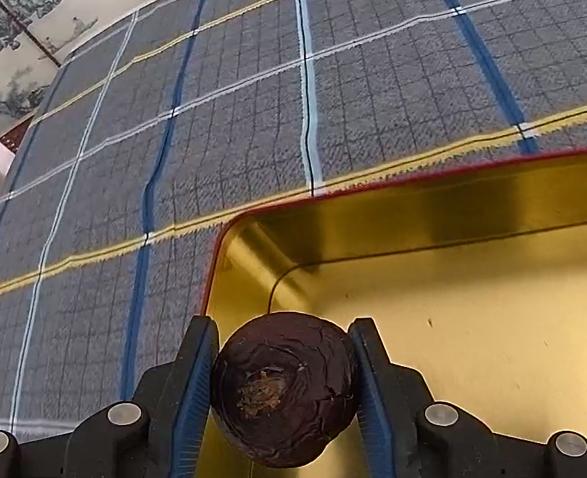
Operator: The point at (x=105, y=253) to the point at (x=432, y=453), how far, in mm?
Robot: From the point at (x=105, y=253) to the point at (x=432, y=453) it is 238 millimeters.
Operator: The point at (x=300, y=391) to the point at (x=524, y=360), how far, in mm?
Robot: From the point at (x=300, y=391) to the point at (x=524, y=360) it is 91 millimeters.
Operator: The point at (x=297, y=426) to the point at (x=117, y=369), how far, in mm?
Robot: From the point at (x=297, y=426) to the point at (x=117, y=369) it is 152 millimeters.
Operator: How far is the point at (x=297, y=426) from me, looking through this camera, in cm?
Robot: Seen from the camera, the point at (x=297, y=426) lies at a depth of 9.4 centimeters.
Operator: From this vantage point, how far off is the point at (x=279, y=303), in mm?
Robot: The camera is separated from the point at (x=279, y=303) by 184 millimeters.
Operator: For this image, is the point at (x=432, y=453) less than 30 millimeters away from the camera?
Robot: no
